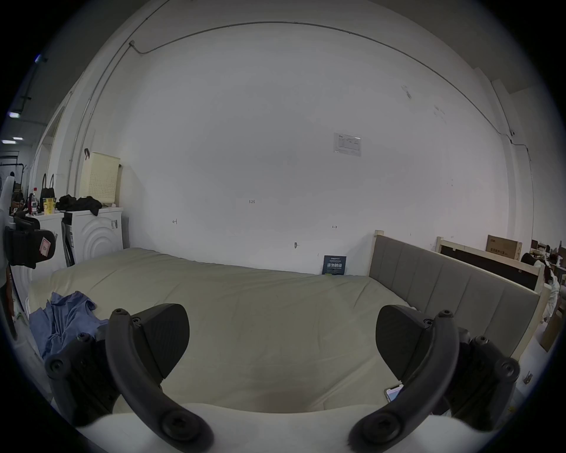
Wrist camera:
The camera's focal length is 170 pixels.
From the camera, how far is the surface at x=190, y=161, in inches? Approximately 44.9in.
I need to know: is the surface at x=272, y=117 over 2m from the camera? No.
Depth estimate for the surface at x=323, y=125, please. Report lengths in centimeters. Approximately 111.3cm.
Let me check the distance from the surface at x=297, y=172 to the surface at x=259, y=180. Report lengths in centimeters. Approximately 27.5cm.
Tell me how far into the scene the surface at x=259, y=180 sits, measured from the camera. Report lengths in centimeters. Approximately 116.1cm.
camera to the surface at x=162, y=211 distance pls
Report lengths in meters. Approximately 1.181m.
